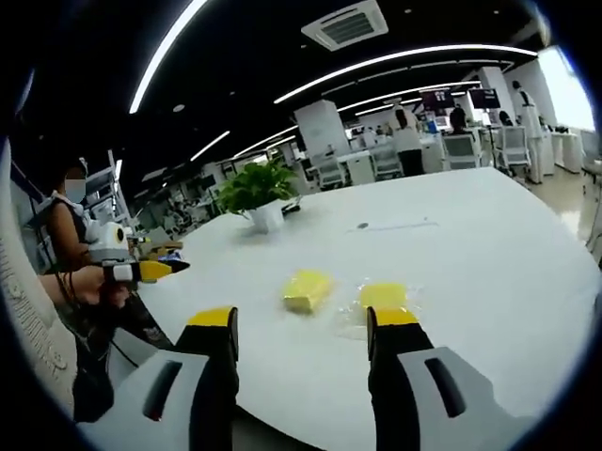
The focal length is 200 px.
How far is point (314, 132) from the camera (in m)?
5.31
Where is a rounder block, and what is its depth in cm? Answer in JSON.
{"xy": [383, 295], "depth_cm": 28.6}
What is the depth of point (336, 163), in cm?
330.5
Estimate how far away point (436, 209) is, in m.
0.55
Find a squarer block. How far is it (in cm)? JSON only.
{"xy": [308, 289], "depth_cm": 37.4}
